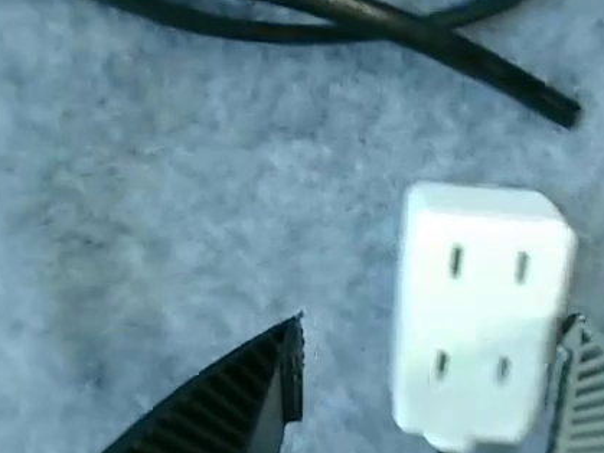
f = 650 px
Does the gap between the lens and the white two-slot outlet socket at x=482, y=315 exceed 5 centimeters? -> yes
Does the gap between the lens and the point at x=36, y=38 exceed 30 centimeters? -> no
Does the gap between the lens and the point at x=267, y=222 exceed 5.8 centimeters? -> yes
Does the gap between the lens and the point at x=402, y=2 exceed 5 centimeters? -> yes
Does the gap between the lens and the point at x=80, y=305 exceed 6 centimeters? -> yes
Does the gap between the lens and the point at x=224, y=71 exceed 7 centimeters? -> yes
